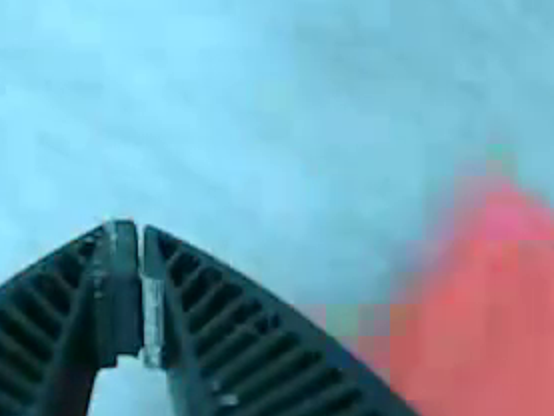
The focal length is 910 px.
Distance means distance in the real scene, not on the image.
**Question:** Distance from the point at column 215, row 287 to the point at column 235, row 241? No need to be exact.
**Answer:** 10cm

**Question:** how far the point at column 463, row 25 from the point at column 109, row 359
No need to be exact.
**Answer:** 12cm

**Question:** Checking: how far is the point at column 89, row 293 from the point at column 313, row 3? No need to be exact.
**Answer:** 10cm

